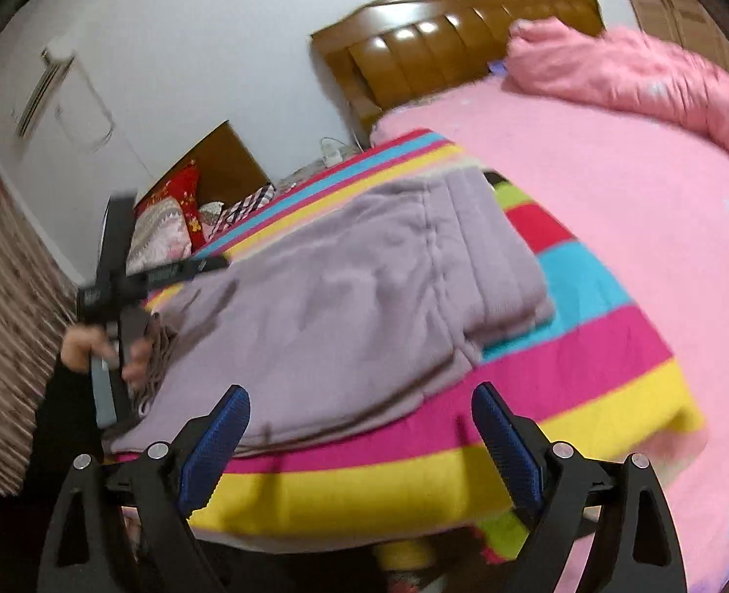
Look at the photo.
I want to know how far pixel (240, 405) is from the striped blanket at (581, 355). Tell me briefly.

The straight-line distance between pixel (240, 405) and the striped blanket at (581, 355) is 6.3in.

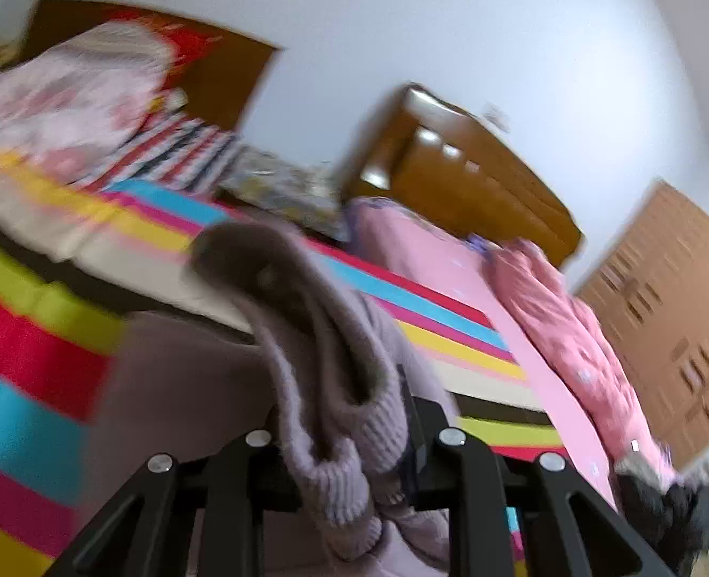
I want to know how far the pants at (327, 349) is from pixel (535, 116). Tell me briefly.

The straight-line distance between the pants at (327, 349) and pixel (535, 116) is 81.4in.

